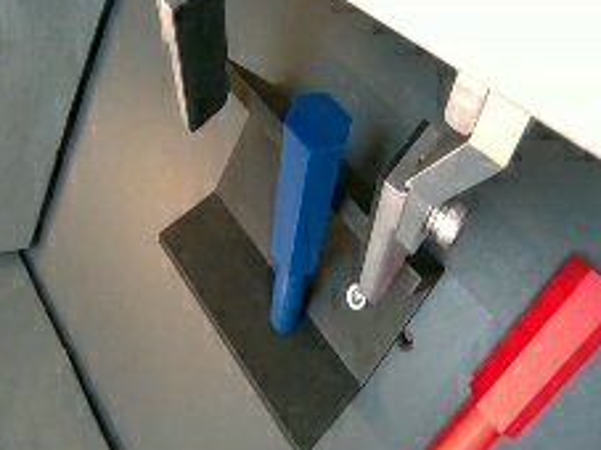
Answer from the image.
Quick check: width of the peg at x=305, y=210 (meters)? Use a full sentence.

Edge to edge, the peg at x=305, y=210 spans 0.019 meters.

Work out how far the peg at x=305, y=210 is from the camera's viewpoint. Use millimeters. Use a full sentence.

The peg at x=305, y=210 sits 146 millimeters from the camera.

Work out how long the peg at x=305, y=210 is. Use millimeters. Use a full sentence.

Measured along its longest side, the peg at x=305, y=210 is about 98 millimeters.

